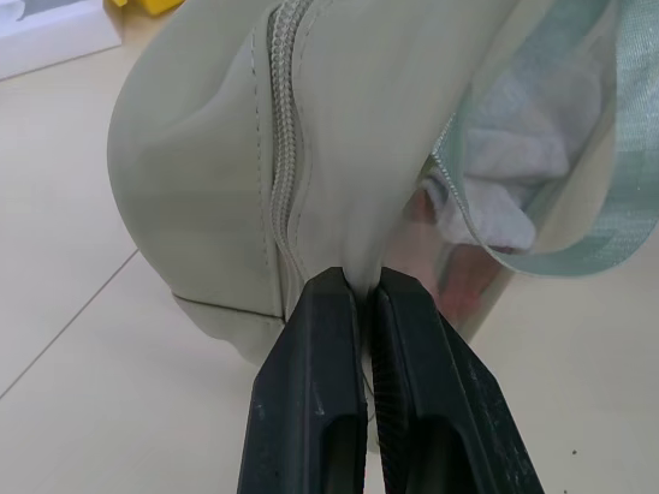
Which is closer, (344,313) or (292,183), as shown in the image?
(344,313)

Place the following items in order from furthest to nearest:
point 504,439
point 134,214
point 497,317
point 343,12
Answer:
point 497,317 > point 134,214 > point 343,12 > point 504,439

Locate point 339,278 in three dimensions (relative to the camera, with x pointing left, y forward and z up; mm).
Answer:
(-2, 89, -6)

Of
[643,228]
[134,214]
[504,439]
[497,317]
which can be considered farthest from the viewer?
[497,317]

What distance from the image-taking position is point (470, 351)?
70 millimetres

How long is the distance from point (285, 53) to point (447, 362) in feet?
0.220

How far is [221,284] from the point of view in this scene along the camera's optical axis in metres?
0.143

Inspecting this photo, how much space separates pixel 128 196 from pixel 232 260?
32 millimetres

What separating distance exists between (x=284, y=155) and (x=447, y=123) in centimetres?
3.5

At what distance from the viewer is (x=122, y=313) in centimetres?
24.6

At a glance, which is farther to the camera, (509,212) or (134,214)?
(509,212)

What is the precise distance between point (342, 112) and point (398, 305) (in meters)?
0.038

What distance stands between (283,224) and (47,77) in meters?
0.365

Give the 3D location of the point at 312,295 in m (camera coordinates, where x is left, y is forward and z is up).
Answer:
(0.003, 0.081, -0.008)

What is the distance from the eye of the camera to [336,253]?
0.097 m

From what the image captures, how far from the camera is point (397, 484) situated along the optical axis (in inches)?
2.71

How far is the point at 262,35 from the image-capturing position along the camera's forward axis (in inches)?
3.78

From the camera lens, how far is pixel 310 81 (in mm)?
93

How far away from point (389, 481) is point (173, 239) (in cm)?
8.7

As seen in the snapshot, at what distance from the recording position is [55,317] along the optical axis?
251mm

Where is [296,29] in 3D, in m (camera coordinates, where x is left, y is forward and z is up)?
(0.007, 0.095, 0.044)

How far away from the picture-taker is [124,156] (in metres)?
0.113
